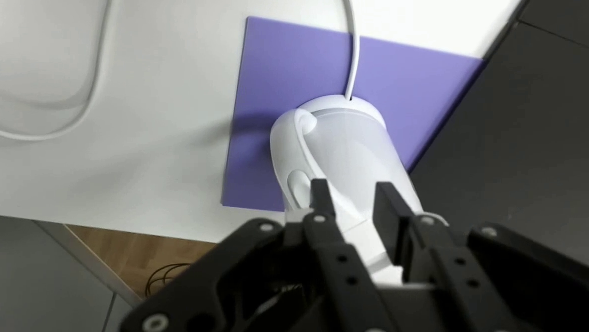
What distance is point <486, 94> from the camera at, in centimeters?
41.9 centimeters
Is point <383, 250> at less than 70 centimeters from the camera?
yes
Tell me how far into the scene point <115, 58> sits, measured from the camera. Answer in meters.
0.360 meters
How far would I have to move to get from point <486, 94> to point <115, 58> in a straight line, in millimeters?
401 millimeters
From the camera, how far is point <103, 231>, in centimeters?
152.9 centimeters
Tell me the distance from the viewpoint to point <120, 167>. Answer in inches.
17.5 inches
